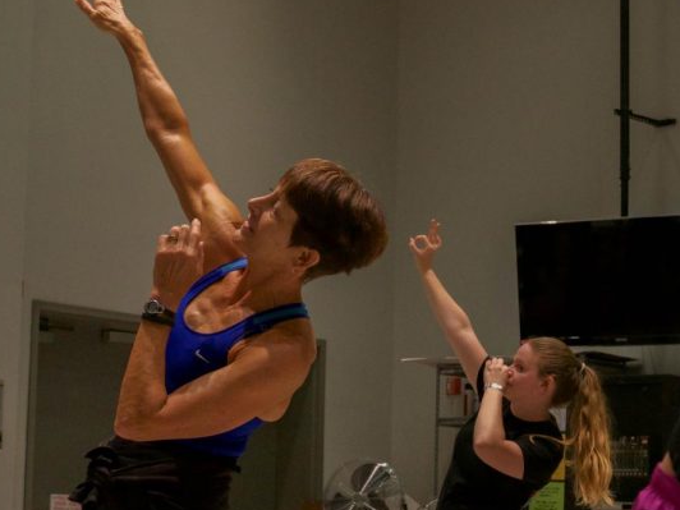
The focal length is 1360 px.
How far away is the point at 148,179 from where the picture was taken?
8.35 meters

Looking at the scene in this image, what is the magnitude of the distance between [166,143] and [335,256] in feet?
2.02

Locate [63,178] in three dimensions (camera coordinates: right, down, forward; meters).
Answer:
(-1.61, -0.45, 7.89)

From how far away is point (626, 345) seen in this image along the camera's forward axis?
8.18 m

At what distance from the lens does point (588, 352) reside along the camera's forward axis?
816cm

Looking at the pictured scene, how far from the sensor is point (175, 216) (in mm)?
8530

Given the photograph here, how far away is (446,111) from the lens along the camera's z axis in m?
9.86

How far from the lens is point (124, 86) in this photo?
27.2ft

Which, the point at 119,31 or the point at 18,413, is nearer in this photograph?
the point at 119,31

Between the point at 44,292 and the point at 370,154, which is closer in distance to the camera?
the point at 44,292

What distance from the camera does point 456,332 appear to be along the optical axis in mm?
4799

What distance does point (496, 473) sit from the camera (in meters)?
4.40

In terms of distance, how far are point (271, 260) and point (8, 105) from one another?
5.13 metres

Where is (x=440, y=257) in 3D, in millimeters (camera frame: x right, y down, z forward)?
(712, 19, 9722)

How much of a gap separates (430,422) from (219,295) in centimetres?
685

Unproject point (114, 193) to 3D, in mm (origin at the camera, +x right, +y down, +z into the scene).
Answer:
(-1356, -369, 8144)

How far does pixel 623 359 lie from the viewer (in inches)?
329

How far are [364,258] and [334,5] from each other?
724cm

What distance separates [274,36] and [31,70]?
2135 mm

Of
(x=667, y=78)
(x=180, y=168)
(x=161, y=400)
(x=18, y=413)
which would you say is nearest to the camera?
(x=161, y=400)

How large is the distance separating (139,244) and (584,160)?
9.86 feet

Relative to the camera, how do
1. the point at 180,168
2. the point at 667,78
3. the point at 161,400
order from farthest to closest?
1. the point at 667,78
2. the point at 180,168
3. the point at 161,400

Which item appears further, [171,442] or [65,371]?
[65,371]
